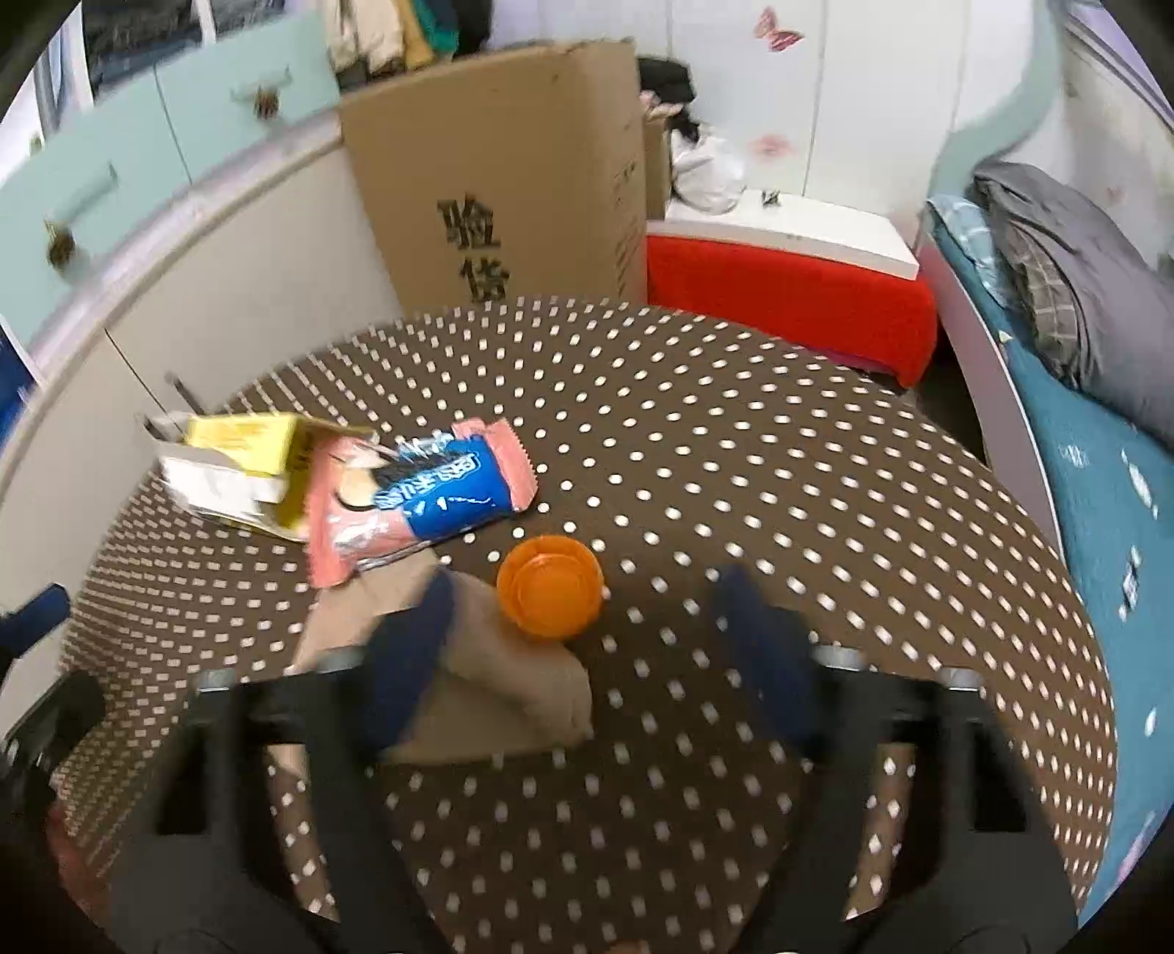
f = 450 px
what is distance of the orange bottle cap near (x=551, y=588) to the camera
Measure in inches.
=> The depth is 5 in.
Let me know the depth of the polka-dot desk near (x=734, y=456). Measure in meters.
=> Estimated at 0.15 m.
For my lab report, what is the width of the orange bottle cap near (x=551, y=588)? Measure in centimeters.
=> Close to 3 cm.
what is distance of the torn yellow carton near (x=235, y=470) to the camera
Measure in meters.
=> 0.12 m.
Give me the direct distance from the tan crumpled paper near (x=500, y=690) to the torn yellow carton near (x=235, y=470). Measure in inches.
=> The distance is about 5 in.
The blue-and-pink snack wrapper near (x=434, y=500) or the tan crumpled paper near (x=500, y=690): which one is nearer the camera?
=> The nearer one is the tan crumpled paper.
